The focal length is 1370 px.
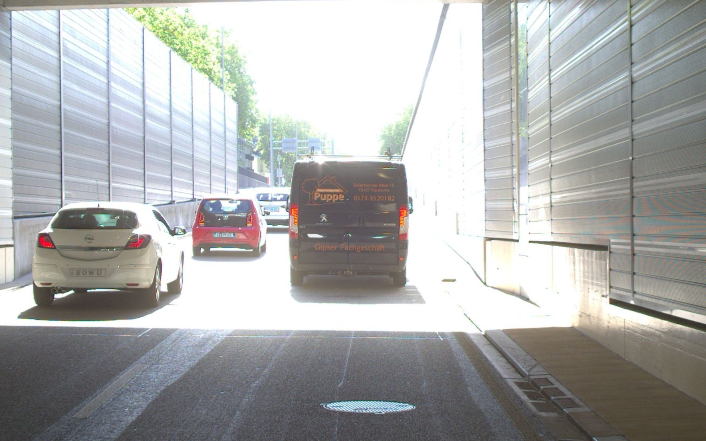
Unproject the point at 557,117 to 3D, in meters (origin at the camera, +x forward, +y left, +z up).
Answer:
(17.72, -2.63, 1.32)

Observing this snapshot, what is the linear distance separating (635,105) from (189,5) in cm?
1225

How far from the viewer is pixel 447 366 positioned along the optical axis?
12.8 metres

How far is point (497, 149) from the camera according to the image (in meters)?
23.2

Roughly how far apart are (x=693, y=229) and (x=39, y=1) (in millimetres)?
15481

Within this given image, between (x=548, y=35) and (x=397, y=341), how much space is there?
17.9 ft

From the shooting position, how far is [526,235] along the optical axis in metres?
21.1

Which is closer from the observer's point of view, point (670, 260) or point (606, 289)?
point (670, 260)

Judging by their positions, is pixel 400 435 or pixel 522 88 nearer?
pixel 400 435

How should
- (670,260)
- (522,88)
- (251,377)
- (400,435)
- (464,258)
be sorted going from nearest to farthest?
1. (400,435)
2. (670,260)
3. (251,377)
4. (522,88)
5. (464,258)

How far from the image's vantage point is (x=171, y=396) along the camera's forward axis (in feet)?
34.7

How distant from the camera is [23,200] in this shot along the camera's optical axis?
23.3 meters

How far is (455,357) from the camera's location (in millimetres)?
13557

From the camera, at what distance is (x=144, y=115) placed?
36.5 m

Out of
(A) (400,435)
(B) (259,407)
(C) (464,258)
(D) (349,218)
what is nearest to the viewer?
(A) (400,435)

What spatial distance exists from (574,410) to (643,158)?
300 centimetres

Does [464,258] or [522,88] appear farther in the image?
[464,258]

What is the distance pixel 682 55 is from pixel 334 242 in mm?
12229

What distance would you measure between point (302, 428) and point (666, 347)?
138 inches

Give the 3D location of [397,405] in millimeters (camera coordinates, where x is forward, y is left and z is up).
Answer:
(10312, -332, -1384)

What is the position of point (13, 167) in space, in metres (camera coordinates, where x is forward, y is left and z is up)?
(22.76, 5.63, 0.87)

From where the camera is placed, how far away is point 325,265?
2254cm

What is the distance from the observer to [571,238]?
53.9ft
